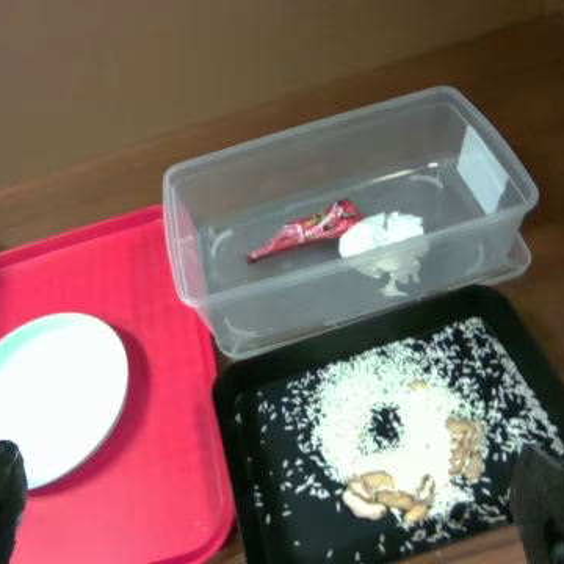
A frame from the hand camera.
To get my fingers lined up with the black tray at 329,527, which way and how far do I move sideways? 47 mm to the right.
For alignment with the black tray at 329,527, how much vertical motion in the tool frame does the gripper need? 266 mm down.
Along the tool's pointing axis, how far past the tip is the black tray at 329,527? Approx. 207 mm.
